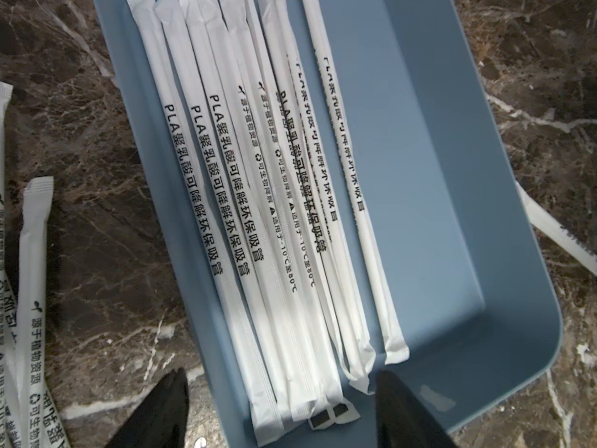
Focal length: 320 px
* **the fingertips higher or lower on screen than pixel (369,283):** lower
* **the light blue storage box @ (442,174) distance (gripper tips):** 0.178 metres
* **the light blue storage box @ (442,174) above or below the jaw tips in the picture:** above
